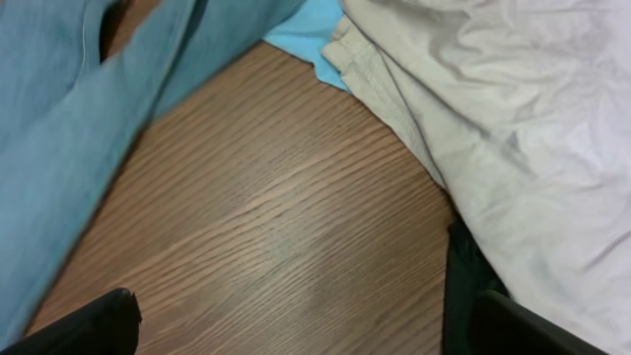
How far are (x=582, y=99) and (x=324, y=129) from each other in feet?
0.782

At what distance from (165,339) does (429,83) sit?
1.157 ft

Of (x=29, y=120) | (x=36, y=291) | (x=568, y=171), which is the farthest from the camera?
(x=29, y=120)

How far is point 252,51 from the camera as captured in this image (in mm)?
414

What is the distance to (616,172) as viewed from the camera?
34.3 cm

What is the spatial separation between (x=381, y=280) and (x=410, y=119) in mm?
161

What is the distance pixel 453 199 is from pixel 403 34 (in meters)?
0.161

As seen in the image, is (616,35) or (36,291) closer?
(616,35)

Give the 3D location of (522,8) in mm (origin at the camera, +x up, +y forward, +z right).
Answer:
(161, 363, 198)

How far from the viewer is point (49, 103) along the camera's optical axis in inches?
16.22

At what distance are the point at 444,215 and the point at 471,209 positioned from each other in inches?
1.53

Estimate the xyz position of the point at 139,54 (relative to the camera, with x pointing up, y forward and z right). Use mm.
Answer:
(139, 417, -198)

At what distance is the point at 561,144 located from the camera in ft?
1.120

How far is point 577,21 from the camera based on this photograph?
1.182 feet

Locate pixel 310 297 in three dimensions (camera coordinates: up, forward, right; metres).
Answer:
(-0.118, 0.375, -0.005)

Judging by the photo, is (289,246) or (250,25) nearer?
(289,246)

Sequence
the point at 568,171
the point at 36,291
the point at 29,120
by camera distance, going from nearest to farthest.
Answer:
the point at 568,171 → the point at 36,291 → the point at 29,120

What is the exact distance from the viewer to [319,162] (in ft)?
1.292

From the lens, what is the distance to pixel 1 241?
390 millimetres

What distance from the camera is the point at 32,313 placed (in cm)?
37.9

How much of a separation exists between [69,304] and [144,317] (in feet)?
0.265

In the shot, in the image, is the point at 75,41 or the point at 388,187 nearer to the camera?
the point at 388,187

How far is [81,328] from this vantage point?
70 millimetres
